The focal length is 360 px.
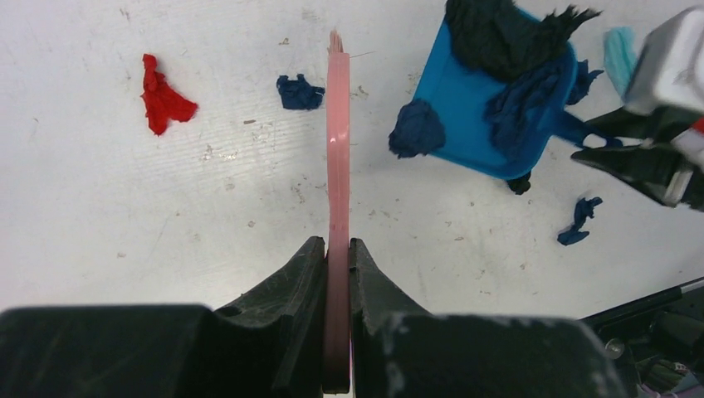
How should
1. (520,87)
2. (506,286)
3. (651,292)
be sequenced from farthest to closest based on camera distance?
(651,292), (506,286), (520,87)

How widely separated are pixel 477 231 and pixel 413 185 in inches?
3.99

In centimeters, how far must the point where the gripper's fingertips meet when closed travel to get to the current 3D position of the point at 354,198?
26.2

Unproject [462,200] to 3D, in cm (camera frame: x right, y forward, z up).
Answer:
(13.5, 43.2, 0.4)

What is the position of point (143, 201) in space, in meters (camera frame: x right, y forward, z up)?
(-0.216, 0.373, 0.003)

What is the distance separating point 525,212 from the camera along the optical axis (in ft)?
1.471

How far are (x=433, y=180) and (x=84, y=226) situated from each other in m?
0.381

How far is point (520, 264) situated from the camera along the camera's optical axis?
45.5cm

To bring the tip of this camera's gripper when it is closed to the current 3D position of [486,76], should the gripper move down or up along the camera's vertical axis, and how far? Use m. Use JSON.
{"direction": "up", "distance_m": 0.114}

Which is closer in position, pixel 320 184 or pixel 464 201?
pixel 320 184

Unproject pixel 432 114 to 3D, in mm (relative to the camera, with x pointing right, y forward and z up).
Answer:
(59, 257, 64)

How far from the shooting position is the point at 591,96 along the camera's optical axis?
1.464 feet

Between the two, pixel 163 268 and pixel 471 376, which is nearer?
pixel 471 376

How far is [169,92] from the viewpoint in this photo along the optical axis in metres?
0.357

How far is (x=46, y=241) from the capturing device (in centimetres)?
36.2

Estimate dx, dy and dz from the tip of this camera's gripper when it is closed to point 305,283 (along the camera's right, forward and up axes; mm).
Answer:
(-6, -56, -4)

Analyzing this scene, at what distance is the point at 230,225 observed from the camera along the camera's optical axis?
391mm

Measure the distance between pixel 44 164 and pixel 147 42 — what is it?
159 mm

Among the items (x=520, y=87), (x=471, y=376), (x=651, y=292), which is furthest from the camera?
(x=651, y=292)

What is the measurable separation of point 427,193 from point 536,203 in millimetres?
146

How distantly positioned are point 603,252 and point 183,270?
0.526 m

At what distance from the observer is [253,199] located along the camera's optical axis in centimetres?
39.2

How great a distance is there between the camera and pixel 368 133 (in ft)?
1.330

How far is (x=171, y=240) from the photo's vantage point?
382mm

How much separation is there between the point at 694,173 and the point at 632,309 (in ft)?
1.304

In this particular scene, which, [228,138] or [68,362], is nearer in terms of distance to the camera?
[68,362]

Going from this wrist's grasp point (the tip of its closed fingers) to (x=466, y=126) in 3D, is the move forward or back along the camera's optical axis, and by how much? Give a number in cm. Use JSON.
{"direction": "forward", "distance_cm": 13.3}
